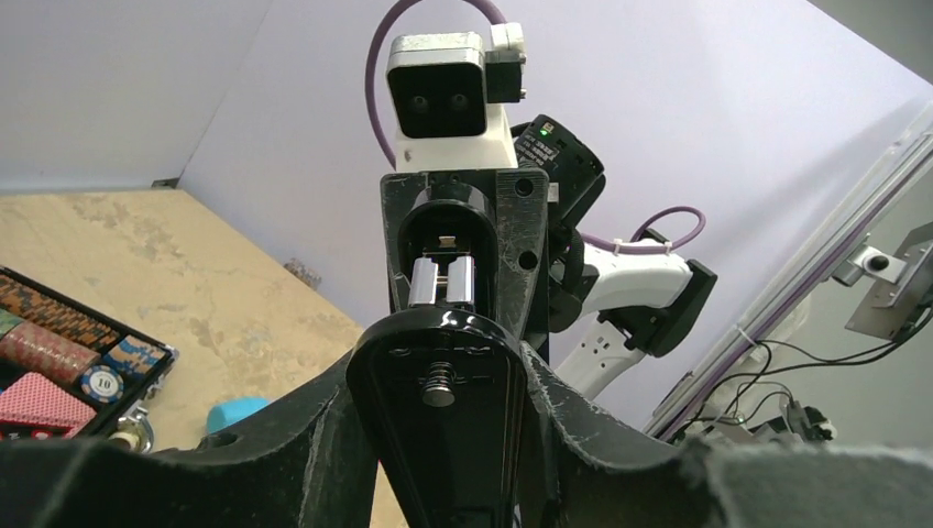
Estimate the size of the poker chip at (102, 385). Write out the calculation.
True size ≈ 3.6 cm
Opposite edges: (102, 365), (102, 402)
Apparent size = 402 - 365 = 37 px
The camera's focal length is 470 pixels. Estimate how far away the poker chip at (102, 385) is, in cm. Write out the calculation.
Depth = focal length · true size / apparent size = 470 · 3.6 / 37 = 45.7 cm
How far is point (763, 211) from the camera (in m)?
0.798
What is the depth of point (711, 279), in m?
0.503
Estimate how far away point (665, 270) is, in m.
0.476
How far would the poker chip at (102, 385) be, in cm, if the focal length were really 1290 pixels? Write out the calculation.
Depth = focal length · true size / apparent size = 1290 · 3.6 / 37 = 125.5 cm
